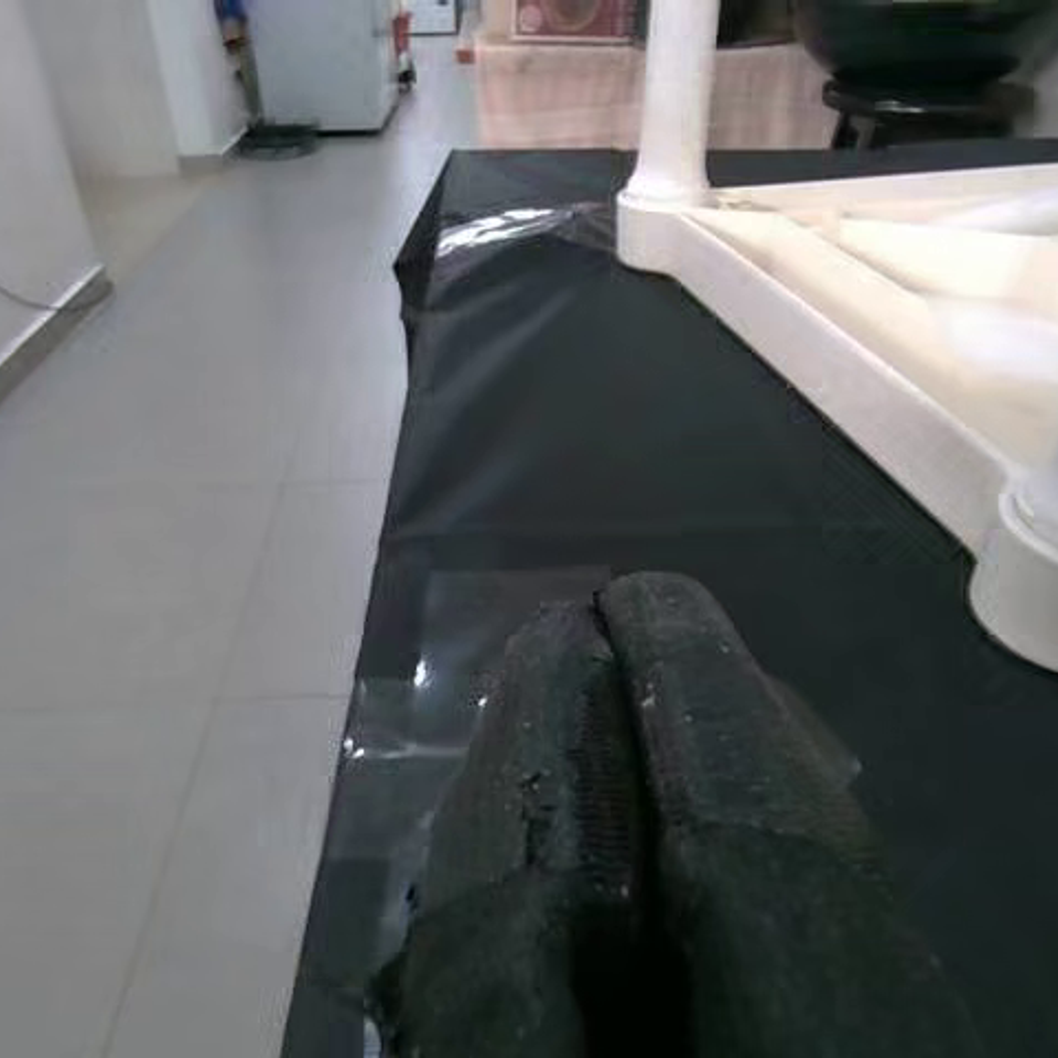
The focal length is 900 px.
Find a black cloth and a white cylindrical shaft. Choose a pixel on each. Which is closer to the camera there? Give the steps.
Black cloth: at (591, 424), depth: about 36.3 cm
White cylindrical shaft: at (668, 177), depth: about 48.6 cm
Depths: 36.3 < 48.6
Closer to the camera: black cloth
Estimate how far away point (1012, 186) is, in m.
0.550
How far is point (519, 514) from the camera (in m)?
0.313
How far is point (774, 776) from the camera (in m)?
0.064
